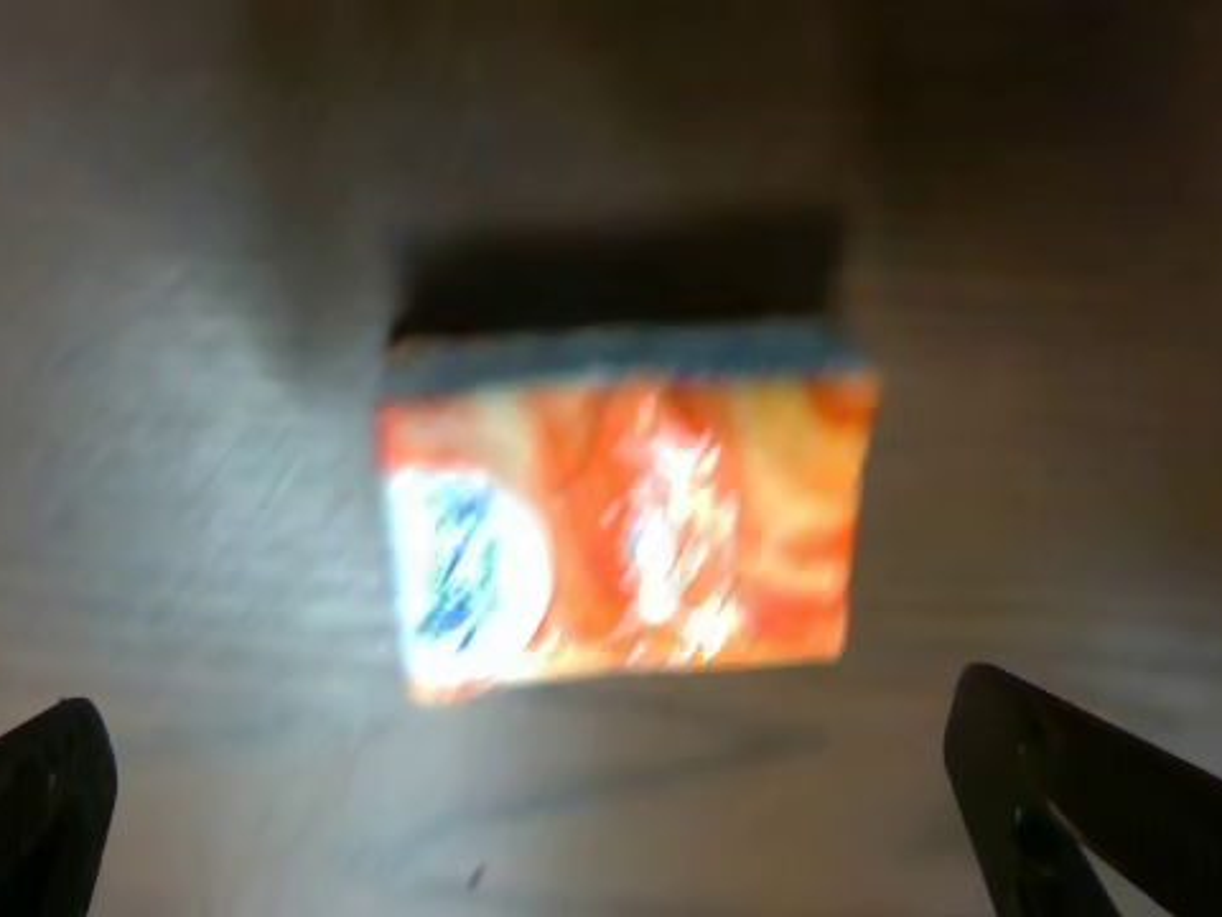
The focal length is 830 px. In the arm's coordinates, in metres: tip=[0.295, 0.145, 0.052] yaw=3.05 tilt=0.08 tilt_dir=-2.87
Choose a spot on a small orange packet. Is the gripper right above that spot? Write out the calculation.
Small orange packet: pixel (622, 462)
Spot straight below the gripper: (491, 589)
Offset right in the image ≈ 0.019 m
Offset up in the image ≈ 0.021 m
Image right, in the arm's axes = (cos(yaw), sin(yaw)) = (cos(3.05), sin(3.05)) = (-0.996, 0.091)
Image up, in the arm's axes = (-sin(yaw), cos(yaw)) = (-0.091, -0.996)
Move = offset right × image right + offset up × image up = 0.019 × (-0.996, 0.091) + 0.021 × (-0.091, -0.996) = (-0.021, -0.019) m
New position = tip + move = (0.295, 0.145) + (-0.021, -0.019) = (0.274, 0.126) m
Length of the move = √((-0.021)² + (-0.019)²) = 0.028 m
Lined up (within 0.02 m)? 0.028 ≥ 0.02, so no
